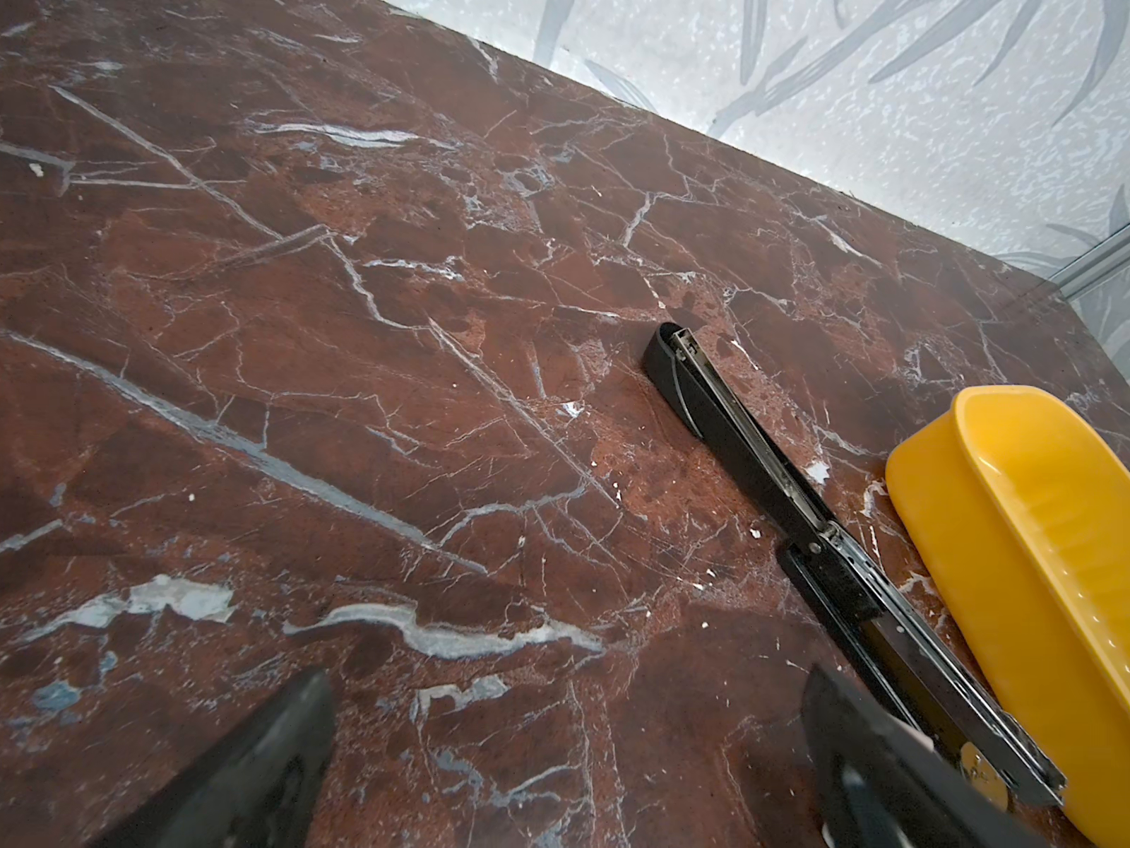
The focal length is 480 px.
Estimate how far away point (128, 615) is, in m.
0.162
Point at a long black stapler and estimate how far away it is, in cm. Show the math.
Location: (910, 669)
Endpoints: (811, 607), (869, 557)
Size in pixels = sqrt((869 - 811)**2 + (607 - 557)**2) = 77 px
Physical size ~ 4.0 cm
Distance from the camera = focal length * physical size / size in pixels = 480 * 4.0 / 77 = 24.9 cm
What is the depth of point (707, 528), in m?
0.262
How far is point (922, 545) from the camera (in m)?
0.303
